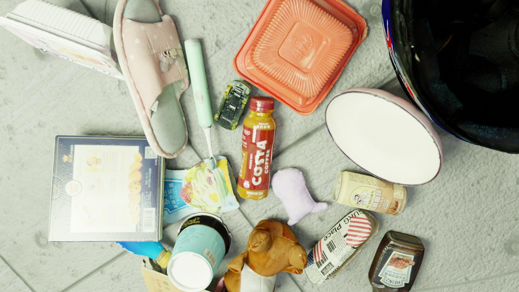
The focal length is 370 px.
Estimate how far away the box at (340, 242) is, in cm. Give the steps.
Opposite edges: (308, 278), (372, 215)
Real size ≈ 16.2 cm
Size in the image = √((372 - 308)² + (278 - 215)²) = 90 px
Distance = focal length · real size / size in the image = 370 · 16.2 / 90 = 66.6 cm
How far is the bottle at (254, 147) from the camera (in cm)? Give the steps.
Opposite edges: (262, 97), (252, 199)
Real size ≈ 17.8 cm
Size in the image = √((262 - 252)² + (199 - 97)²) = 102 px
Distance = focal length · real size / size in the image = 370 · 17.8 / 102 = 64.6 cm
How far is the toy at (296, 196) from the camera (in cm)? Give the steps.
Opposite edges: (280, 169), (304, 216)
Real size ≈ 9.5 cm
Size in the image = √((304 - 280)² + (216 - 169)²) = 53 px
Distance = focal length · real size / size in the image = 370 · 9.5 / 53 = 66.3 cm
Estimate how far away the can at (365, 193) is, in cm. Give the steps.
Opposite edges: (333, 184), (406, 201)
Real size ≈ 12.9 cm
Size in the image = √((406 - 333)² + (201 - 184)²) = 75 px
Distance = focal length · real size / size in the image = 370 · 12.9 / 75 = 63.6 cm
